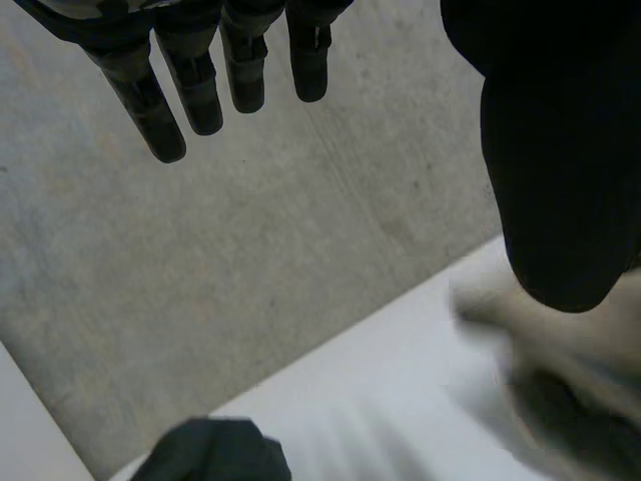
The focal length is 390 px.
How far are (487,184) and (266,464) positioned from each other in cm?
57.7

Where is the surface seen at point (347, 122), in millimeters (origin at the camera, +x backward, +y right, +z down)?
(-647, 42, -200)

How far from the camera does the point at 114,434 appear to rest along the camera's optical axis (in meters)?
0.597

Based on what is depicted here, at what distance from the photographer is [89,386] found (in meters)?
0.590

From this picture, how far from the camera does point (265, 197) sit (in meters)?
0.627

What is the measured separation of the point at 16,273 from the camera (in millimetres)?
569

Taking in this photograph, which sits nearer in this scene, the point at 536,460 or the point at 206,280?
the point at 536,460

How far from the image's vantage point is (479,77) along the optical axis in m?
0.688

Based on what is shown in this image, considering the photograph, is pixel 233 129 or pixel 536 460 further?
pixel 233 129

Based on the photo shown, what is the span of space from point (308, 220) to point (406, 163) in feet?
0.633

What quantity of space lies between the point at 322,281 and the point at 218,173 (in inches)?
9.32

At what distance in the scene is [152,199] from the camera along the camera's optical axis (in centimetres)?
59.8

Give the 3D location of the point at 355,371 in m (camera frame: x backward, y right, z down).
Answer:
(-0.484, 0.041, 0.157)

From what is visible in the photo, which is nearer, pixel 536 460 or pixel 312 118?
pixel 536 460

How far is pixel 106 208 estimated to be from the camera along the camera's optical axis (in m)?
0.587

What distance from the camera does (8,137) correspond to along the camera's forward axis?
56.2cm

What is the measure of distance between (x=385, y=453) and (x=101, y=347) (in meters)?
0.474

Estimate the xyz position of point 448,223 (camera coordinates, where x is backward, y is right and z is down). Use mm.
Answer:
(-682, 220, -35)

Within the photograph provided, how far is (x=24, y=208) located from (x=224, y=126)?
0.315 m

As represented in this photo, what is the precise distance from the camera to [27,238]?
0.570 metres

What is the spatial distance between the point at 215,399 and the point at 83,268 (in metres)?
0.285
